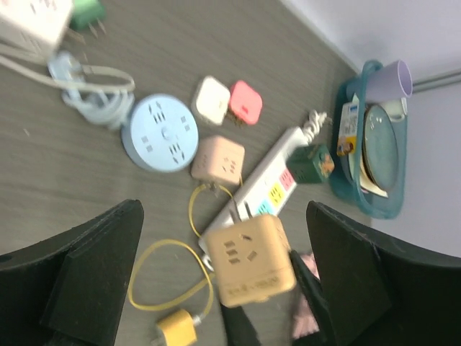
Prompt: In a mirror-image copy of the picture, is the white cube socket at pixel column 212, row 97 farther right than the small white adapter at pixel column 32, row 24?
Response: no

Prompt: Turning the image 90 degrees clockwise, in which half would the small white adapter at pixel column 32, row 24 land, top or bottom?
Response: top

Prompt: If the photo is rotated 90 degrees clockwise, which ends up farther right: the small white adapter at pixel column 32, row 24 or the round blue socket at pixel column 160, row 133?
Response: the small white adapter

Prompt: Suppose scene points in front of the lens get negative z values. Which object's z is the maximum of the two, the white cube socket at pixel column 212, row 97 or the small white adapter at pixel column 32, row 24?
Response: the small white adapter

